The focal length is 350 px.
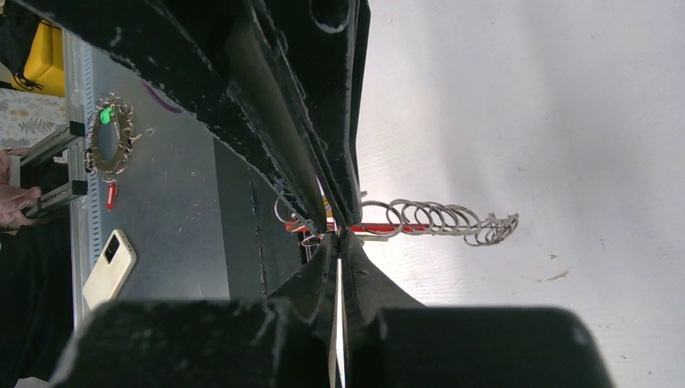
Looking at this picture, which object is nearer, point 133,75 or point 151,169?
point 151,169

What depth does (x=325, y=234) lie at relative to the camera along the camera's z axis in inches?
5.19

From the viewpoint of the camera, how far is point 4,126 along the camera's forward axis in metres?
1.95

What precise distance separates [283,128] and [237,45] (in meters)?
0.03

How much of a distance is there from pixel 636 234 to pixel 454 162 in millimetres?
149

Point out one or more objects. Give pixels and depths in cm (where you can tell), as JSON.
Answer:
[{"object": "red band", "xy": [373, 227]}, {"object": "green tag", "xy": [106, 116], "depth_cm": 66.7}, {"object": "phone", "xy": [109, 267], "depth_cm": 62.9}]

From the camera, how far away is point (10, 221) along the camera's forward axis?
80.3 centimetres

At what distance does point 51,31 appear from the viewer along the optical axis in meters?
1.97

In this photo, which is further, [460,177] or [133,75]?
[133,75]

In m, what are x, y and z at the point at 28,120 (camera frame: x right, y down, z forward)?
(-1.845, -0.448, 2.028)

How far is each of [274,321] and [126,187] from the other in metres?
0.71

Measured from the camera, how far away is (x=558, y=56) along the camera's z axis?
294mm

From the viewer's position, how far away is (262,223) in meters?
0.45

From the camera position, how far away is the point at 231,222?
0.48 m

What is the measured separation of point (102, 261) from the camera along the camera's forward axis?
0.65 metres

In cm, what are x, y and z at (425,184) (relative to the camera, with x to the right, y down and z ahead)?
(8.2, -1.2, 34.7)

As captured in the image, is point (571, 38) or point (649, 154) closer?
point (649, 154)

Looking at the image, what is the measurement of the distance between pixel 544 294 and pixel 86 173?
81.8 cm
